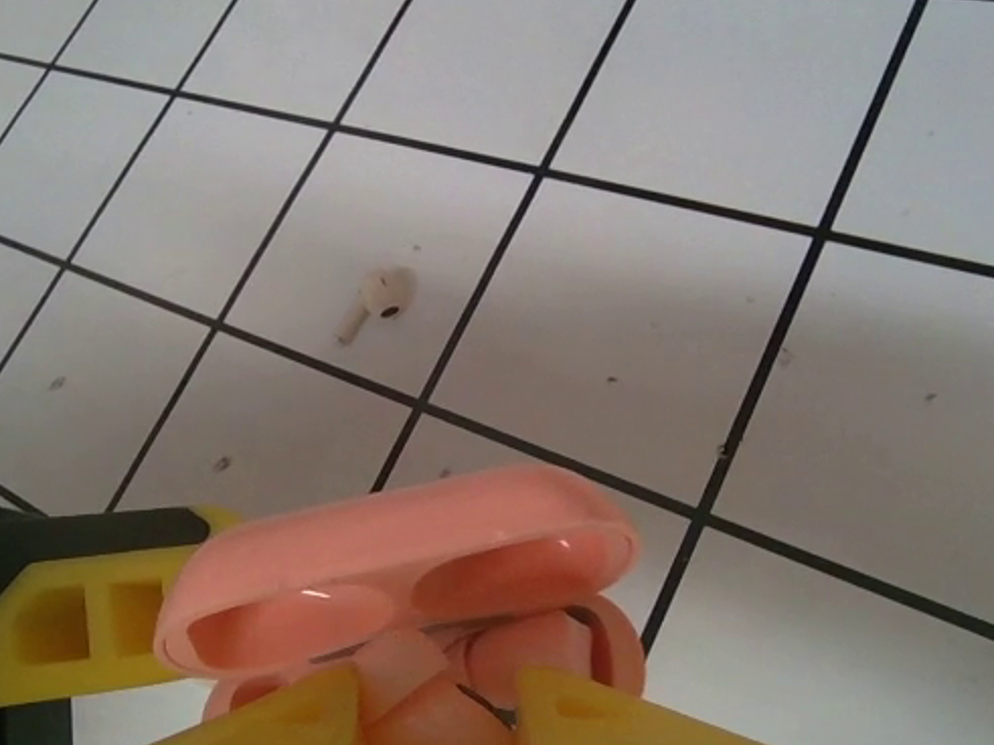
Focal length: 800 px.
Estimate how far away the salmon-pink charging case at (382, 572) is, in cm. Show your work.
Physical span ≈ 5.4 cm
Edges: (184, 568), (617, 577)
Span in the image = √((617 − 184)² + (577 − 568)²) = 433 px
Distance = focal length × physical span ÷ span in the image = 800 × 5.4 ÷ 433 = 10.0 cm
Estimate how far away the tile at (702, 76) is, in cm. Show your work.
Physical span ≈ 9.2 cm
Edges: (611, 57), (864, 111)
Span in the image = √((864 − 611)² + (111 − 57)²) = 259 px
Distance = focal length × physical span ÷ span in the image = 800 × 9.2 ÷ 259 = 28.4 cm
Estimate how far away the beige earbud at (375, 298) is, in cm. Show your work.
Physical span ≈ 3.0 cm
Edges: (345, 316), (413, 277)
Span in the image = √((413 − 345)² + (316 − 277)²) = 78 px
Distance = focal length × physical span ÷ span in the image = 800 × 3.0 ÷ 78 = 30.8 cm
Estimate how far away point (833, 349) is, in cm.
23.9
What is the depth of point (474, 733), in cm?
9.2
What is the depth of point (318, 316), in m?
0.309
